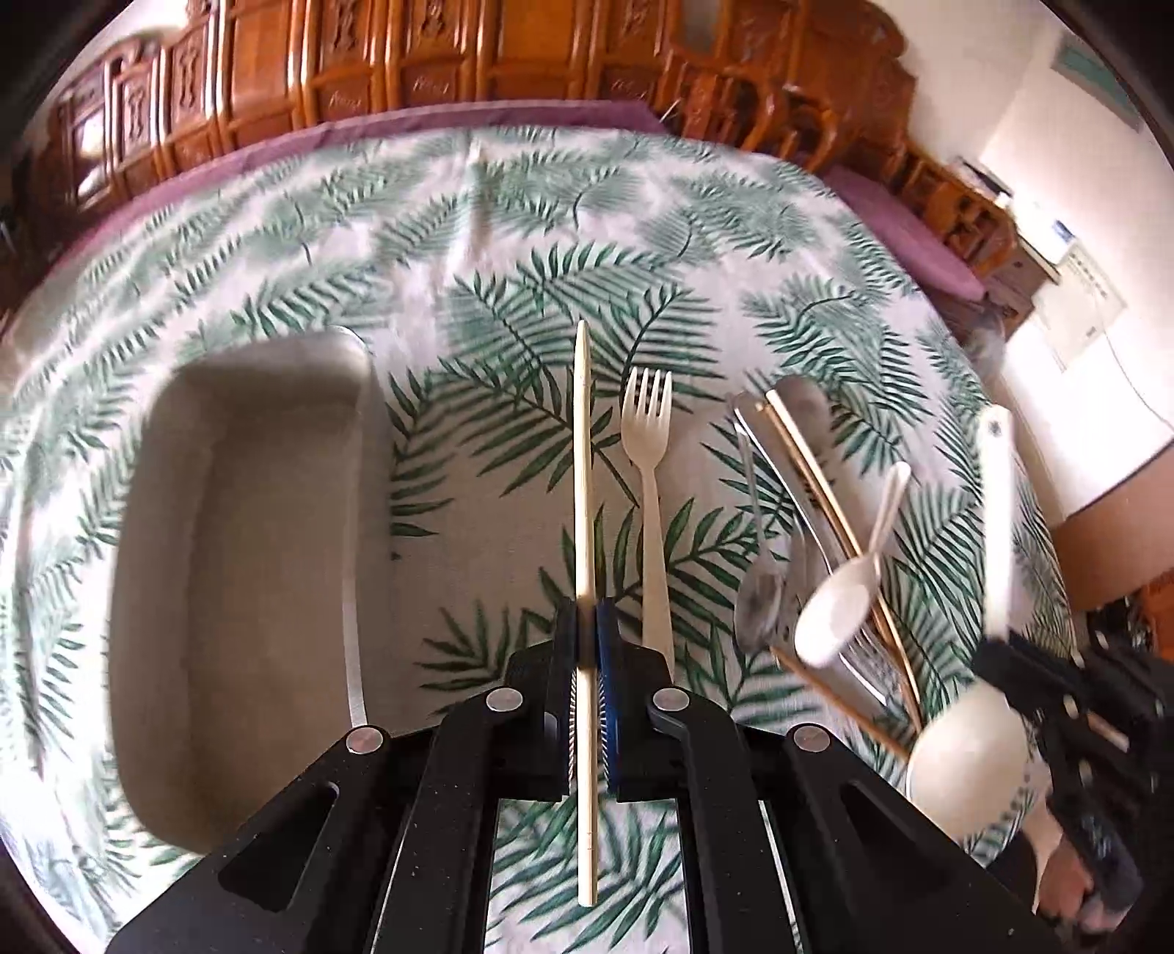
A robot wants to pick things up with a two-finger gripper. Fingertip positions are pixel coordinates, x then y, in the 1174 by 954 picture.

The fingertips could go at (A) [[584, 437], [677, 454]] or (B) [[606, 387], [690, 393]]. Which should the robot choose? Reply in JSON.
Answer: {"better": "B", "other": "misses"}

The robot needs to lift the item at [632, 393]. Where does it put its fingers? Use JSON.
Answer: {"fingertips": [[608, 387], [693, 404]]}

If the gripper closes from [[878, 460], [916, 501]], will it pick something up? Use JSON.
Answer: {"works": false, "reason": "slips"}

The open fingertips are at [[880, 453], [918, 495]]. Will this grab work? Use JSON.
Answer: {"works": false, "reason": "slips"}

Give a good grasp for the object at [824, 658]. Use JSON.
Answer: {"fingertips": [[830, 547], [878, 598]]}

